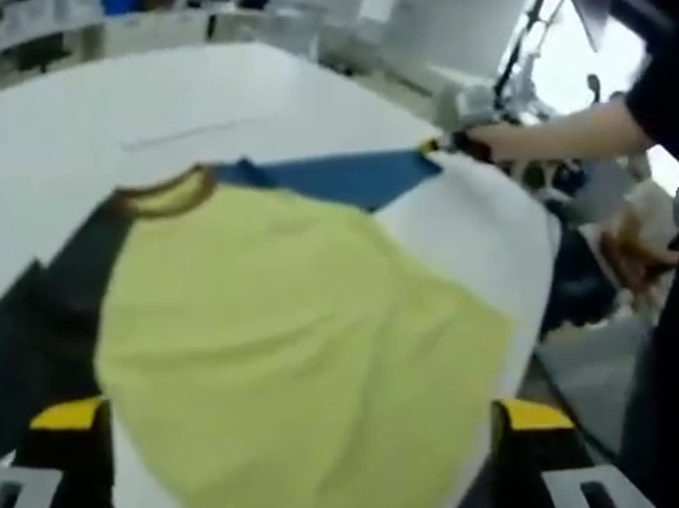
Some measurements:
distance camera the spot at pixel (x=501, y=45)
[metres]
About 3.557 metres from the camera.
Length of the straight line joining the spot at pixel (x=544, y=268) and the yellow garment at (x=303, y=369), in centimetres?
That's roughly 47.9 centimetres.
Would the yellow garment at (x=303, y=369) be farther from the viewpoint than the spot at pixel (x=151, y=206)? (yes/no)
no
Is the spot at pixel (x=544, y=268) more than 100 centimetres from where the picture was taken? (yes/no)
no
